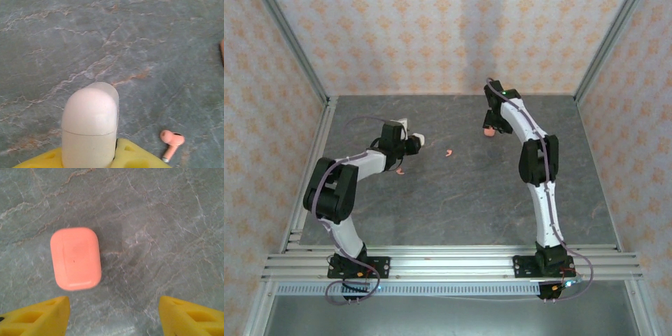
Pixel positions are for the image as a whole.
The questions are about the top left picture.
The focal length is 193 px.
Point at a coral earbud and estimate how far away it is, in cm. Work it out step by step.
Location: (171, 141)
Opposite edges: (160, 138), (176, 150)
Span in pixels = √((176 − 160)² + (150 − 138)²) = 20 px
Real span ≈ 2.0 cm
Depth = focal length × real span / span in pixels = 193 × 2.0 / 20 = 19.3 cm
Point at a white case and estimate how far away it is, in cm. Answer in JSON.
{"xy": [89, 126], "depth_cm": 6.4}
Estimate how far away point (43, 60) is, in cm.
17.3
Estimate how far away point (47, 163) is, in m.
0.071
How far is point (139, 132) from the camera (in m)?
0.192
